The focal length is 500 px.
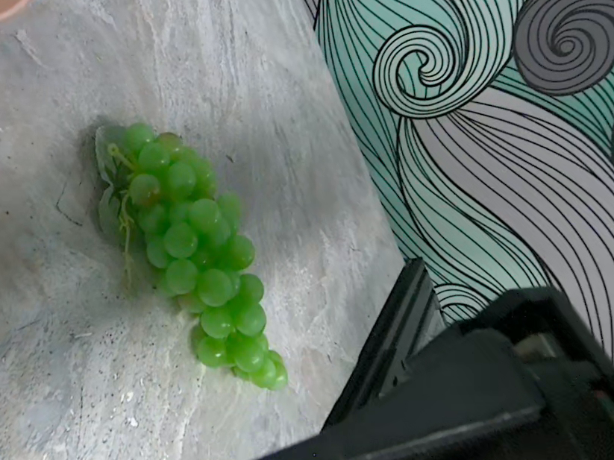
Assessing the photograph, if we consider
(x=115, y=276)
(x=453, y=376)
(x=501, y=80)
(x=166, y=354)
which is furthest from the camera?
(x=501, y=80)

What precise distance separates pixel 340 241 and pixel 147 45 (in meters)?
0.293

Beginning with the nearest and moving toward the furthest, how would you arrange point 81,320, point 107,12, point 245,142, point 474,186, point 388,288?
point 81,320
point 107,12
point 245,142
point 388,288
point 474,186

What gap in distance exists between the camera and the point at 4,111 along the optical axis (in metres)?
0.225

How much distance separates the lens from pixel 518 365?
14.0cm

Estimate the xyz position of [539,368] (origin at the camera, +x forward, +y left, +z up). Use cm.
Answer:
(14.4, -5.1, -3.0)

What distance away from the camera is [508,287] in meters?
0.772

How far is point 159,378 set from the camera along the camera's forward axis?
0.283 meters

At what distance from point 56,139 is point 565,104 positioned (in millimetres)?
604

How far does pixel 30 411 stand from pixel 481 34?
0.643m

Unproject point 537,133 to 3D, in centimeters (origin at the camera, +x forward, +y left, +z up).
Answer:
(70.0, -25.5, 10.9)

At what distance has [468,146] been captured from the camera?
0.725 metres

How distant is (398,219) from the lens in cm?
78.3

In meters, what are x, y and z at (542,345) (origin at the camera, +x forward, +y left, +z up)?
(0.159, -0.058, -0.028)

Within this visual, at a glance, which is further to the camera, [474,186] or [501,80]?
[474,186]

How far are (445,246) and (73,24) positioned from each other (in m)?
0.604

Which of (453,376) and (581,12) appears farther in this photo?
(581,12)

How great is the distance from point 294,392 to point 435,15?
48.5 centimetres

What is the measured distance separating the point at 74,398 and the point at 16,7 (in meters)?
0.170

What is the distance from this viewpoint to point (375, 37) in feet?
2.330

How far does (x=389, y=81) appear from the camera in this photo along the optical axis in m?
0.725

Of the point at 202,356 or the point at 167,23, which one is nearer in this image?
the point at 202,356

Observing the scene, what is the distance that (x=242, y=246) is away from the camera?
290 millimetres
